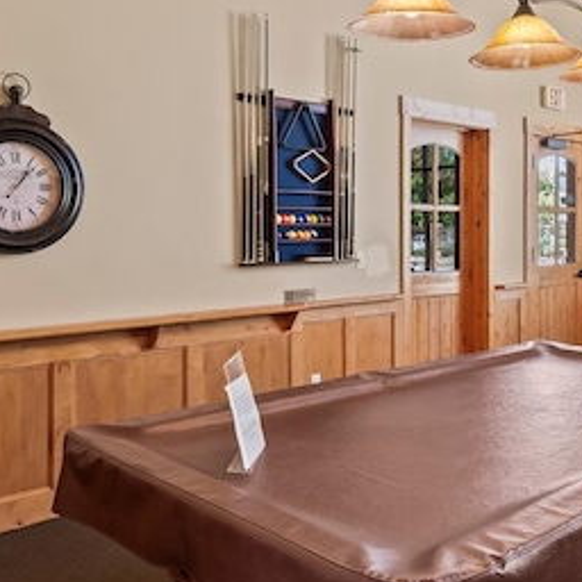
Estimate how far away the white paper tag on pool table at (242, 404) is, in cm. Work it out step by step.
Edges: (240, 351), (247, 473)
Physical size ~ 29.1 cm
Size in pixels = sqrt((247 - 240)**2 + (473 - 351)**2) = 122 px
Focal length ~ 760 px
Distance from the camera = focal length * physical size / size in pixels = 760 * 29.1 / 122 = 181.3 cm
